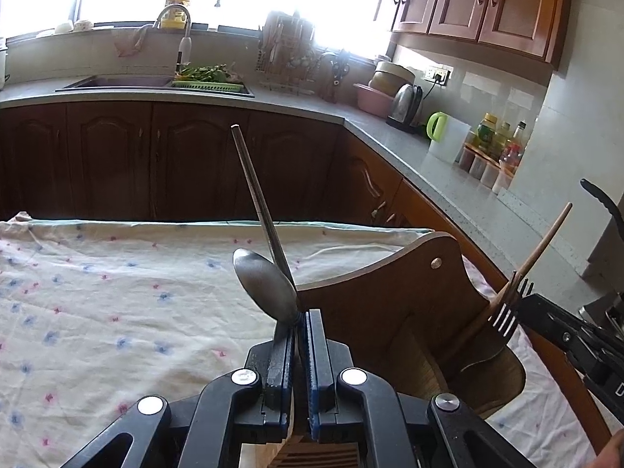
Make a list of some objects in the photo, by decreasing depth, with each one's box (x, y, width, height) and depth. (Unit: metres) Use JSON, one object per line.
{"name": "electric kettle", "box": [387, 84, 36, 49], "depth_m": 1.185}
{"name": "kitchen faucet", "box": [152, 3, 40, 71], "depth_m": 1.143}
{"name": "green dish basket", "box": [172, 81, 73, 12], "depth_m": 1.057}
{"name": "seasoning bottle", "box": [476, 113, 22, 38], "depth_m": 0.964}
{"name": "seasoning bottle", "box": [489, 121, 22, 39], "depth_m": 0.915}
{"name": "seasoning bottle", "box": [500, 140, 22, 29], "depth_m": 0.832}
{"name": "chopstick", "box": [444, 202, 128, 157], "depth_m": 0.171}

